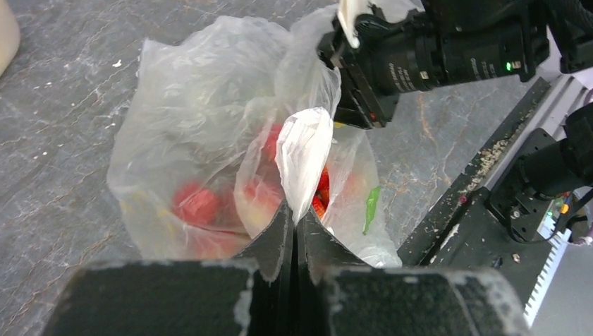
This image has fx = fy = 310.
Using depth, how far is the spot at (224,203) from the spot at (347,180) in mm? Use a full sentence.

The spot at (224,203) and the spot at (347,180) sit about 134 millimeters from each other.

How far do you reckon the spot at (565,259) is from the spot at (347,181) in mm? Use a full sentence.

Measured point to point, the spot at (565,259) and the spot at (347,181) are 308 millimeters apart.

Does the gap between the lens and the spot at (77,133) exceed 710 millimeters? True or false?

false

Need to know the nearer one: the spot at (194,83) or the spot at (224,203). Use a full sentence.

Comparing the spot at (194,83) and the spot at (224,203), the smaller distance from the camera belongs to the spot at (224,203).

How far away does the spot at (25,102) sit from the point where this was shot in mm? Use a full sentence.

Relative to the camera, the spot at (25,102) sits at a depth of 290 millimeters.

